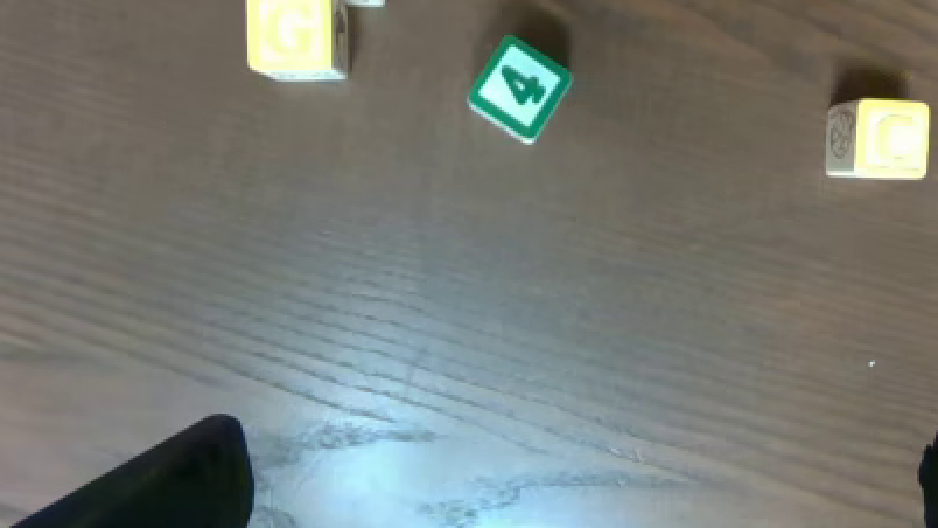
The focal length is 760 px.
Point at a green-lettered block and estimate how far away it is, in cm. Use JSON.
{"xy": [521, 85], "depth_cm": 28.3}
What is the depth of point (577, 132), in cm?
31.5
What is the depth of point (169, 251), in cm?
30.1
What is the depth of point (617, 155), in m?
0.316
